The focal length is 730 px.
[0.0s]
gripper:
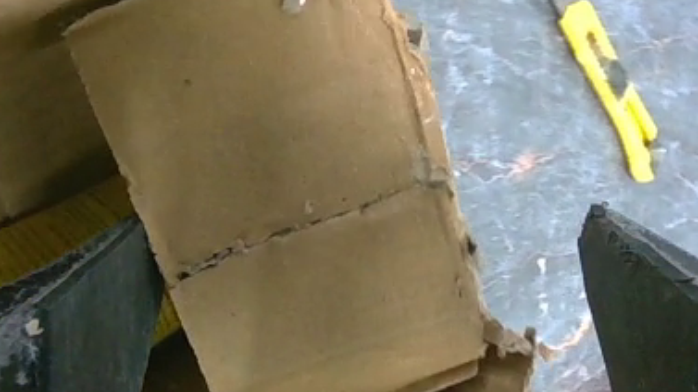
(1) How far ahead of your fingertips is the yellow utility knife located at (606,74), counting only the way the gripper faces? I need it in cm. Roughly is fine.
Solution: 20cm
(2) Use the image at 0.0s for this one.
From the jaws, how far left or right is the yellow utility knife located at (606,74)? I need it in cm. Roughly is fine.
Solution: Right 13cm
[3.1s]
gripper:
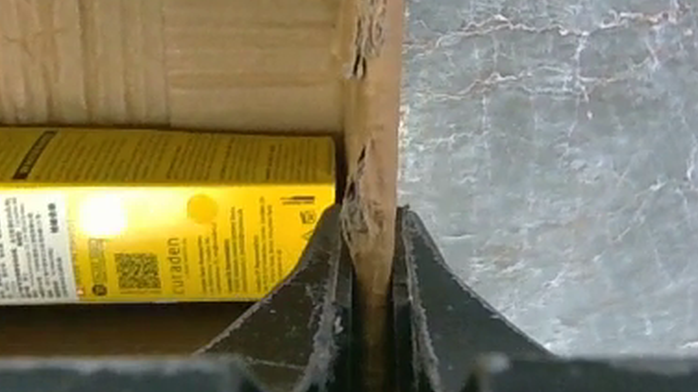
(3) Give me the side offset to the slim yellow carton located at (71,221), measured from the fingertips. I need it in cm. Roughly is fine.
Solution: Left 8cm
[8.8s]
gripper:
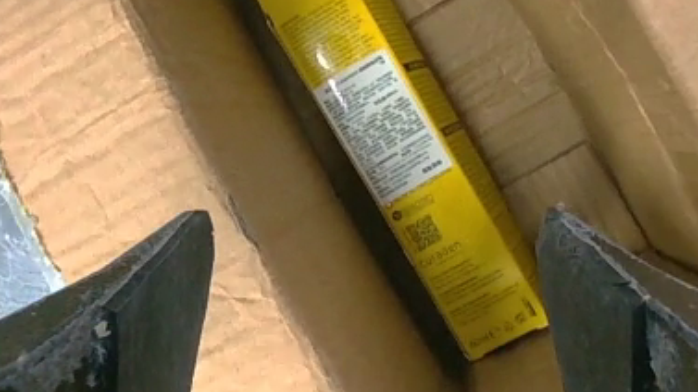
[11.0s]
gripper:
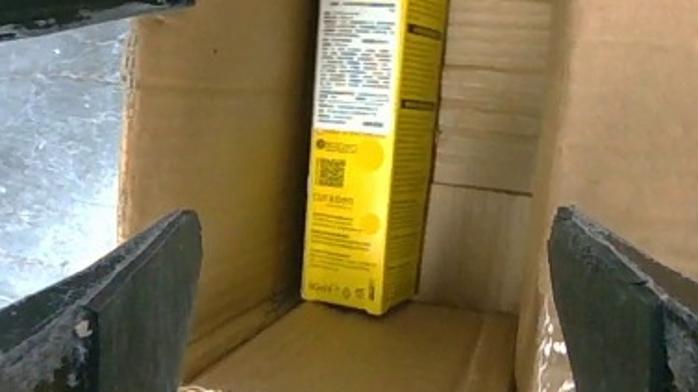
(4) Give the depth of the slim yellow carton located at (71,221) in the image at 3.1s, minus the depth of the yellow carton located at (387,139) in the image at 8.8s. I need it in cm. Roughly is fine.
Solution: -9cm
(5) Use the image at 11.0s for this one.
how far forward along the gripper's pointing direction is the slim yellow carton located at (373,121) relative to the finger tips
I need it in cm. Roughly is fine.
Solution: 11cm
